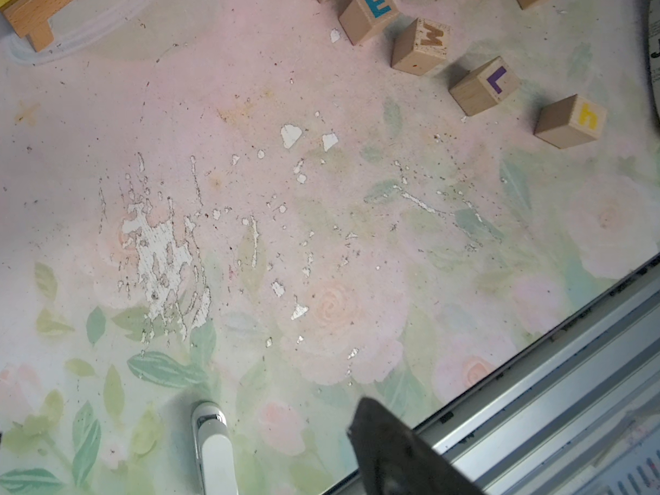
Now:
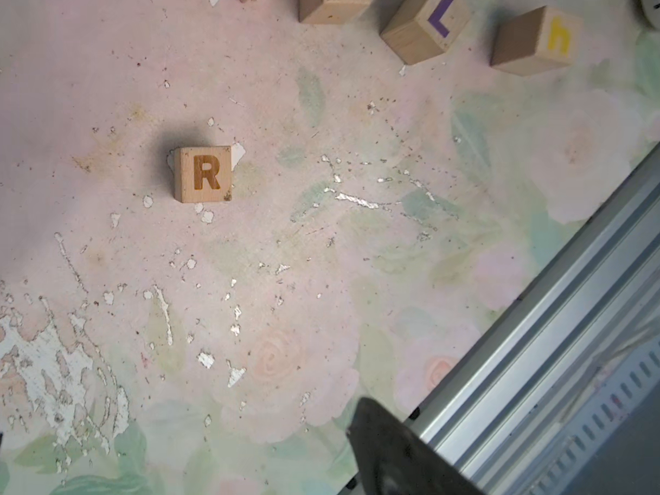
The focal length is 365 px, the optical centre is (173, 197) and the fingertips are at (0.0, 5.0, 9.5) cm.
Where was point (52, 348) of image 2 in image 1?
[165, 238]
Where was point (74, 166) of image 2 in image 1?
[216, 115]
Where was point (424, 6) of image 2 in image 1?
[485, 70]
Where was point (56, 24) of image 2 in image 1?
[229, 27]
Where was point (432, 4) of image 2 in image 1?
[490, 70]
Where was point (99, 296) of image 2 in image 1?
[210, 211]
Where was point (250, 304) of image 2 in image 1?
[321, 255]
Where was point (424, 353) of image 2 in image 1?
[463, 350]
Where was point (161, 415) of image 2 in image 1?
[233, 323]
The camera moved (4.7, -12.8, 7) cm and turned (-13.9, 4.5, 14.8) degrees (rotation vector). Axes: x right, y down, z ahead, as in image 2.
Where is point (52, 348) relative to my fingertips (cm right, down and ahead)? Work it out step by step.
Match in image 1: (165, 238)
Lens distortion: small
Corrected for the turn = (165, 238) rotated by (13.9, -4.5, -14.8) degrees = (136, 154)
Parallax in y = 154 − 348 = -194 px
Pixels from centre = 154 − 197 = -43 px
Depth = (focal length × move down − pixels from centre × move ahead) / parallax = (365 × (-12.8) − (-43) × 7) / (-194) = (-4672 − (-301)) / (-194) = -4371 / (-194) = 22.5 cm
Right of the camera ≈ -7.4 cm
Down from the camera ≈ 8.7 cm
From the fingertips = (right, down, depth) − fingertips = (-7.4, 8.7, 22.5) − (0.0, 5.0, 9.5) = (-7.4, 3.7, 13.0) cm
Between the fingers? no
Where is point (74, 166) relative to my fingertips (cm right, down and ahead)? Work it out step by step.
Match in image 1: (216, 115)
Lens distortion: small
Corrected for the turn = (216, 115) rotated by (13.9, -4.5, -14.8) degrees = (154, 11)
Parallax in y = 11 − 166 = -155 px
Pixels from centre = 11 − 197 = -186 px
Depth = (focal length × move down − pixels from centre × move ahead) / parallax = (365 × (-12.8) − (-186) × 7) / (-155) = (-4672 − (-1302)) / (-155) = -3370 / (-155) = 21.7 cm
Right of the camera = (x − centre x) × depth / focal length = (74 − 173) × 21.7 / 365 = -5.9 cm
Down from the camera = (y − centre y) × depth / focal length = (166 − 197) × 21.7 / 365 = -1.8 cm
From the fingertips = (right, down, depth) − fingertips = (-5.9, -1.8, 21.7) − (0.0, 5.0, 9.5) = (-5.9, -6.8, 12.2) cm
Between the fingers? no
